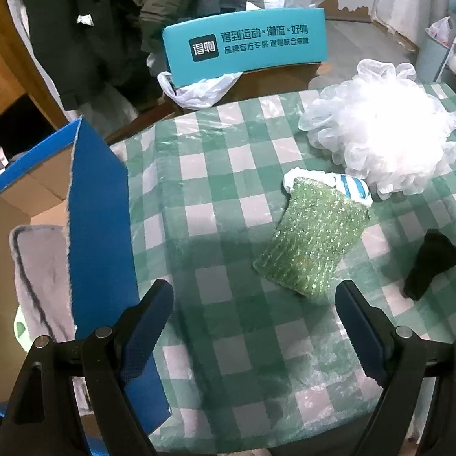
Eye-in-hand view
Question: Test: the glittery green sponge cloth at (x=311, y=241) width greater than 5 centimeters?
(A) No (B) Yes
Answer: B

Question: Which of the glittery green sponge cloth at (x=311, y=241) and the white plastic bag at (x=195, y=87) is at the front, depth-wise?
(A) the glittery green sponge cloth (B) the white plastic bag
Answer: A

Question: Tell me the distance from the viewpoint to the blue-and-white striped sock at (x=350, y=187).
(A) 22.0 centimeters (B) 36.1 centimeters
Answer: A

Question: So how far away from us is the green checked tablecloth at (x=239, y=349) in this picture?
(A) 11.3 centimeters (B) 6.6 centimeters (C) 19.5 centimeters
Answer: C

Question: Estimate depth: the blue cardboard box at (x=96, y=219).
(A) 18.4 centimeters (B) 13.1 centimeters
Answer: A

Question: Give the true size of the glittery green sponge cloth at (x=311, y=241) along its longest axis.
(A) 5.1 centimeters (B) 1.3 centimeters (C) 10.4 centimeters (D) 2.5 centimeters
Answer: C

